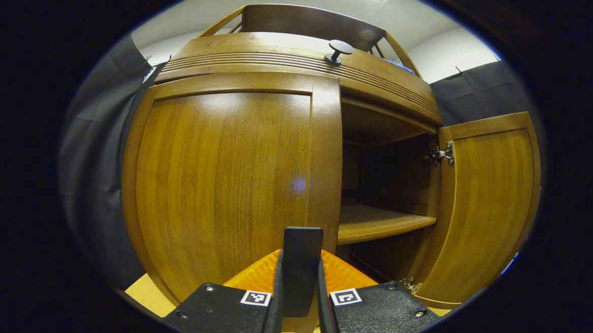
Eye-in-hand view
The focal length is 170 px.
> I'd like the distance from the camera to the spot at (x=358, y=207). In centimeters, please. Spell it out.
Forty-six centimetres.
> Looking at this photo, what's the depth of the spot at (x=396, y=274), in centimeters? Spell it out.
Thirty centimetres.
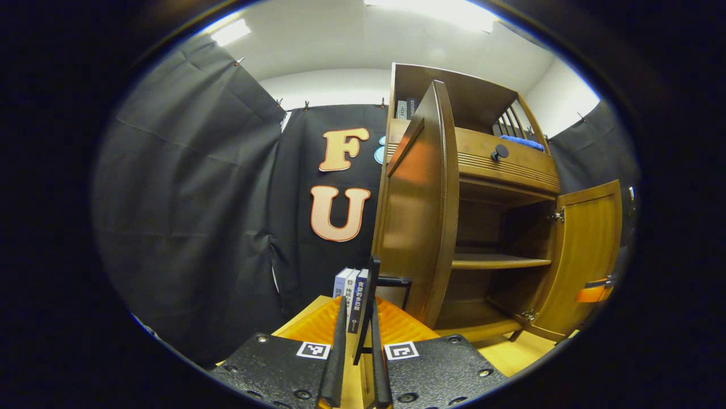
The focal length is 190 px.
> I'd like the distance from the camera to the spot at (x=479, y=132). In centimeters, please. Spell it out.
Thirty-eight centimetres.
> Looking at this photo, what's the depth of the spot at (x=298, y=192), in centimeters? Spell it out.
One hundred centimetres.
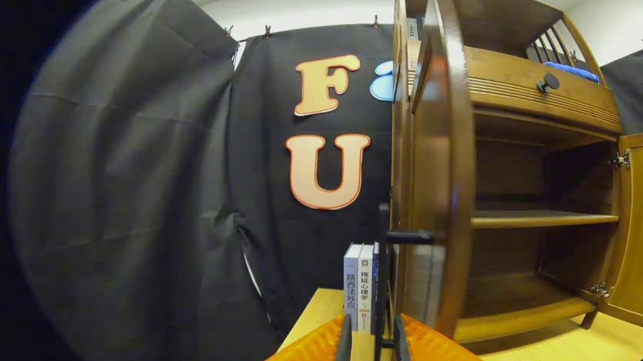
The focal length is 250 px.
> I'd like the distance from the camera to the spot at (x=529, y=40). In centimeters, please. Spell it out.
Fifty-six centimetres.
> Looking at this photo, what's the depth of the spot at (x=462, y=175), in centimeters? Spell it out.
Fourteen centimetres.
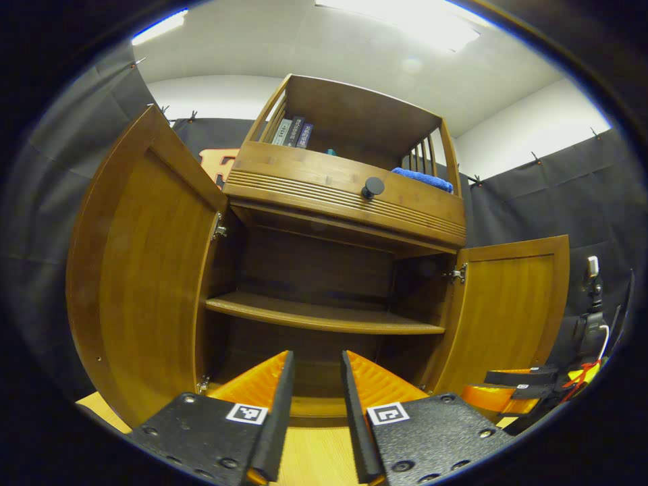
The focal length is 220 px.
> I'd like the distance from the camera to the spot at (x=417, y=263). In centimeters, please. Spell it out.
Sixty-four centimetres.
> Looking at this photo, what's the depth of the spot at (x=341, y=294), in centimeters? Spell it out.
Seventy-five centimetres.
